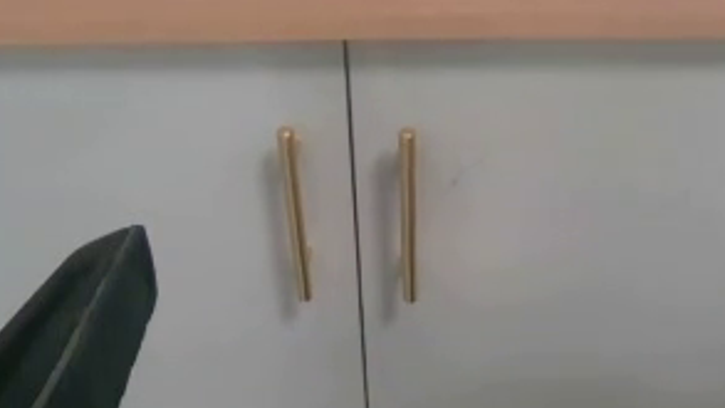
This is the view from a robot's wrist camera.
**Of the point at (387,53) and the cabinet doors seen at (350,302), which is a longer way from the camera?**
The cabinet doors seen at (350,302)

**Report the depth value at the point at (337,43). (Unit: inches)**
21.0 inches

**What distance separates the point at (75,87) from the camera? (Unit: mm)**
560 millimeters

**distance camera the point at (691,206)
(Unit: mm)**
590 millimeters

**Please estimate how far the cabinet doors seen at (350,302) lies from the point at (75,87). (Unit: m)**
0.262 meters

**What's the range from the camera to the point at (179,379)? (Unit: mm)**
715 millimeters

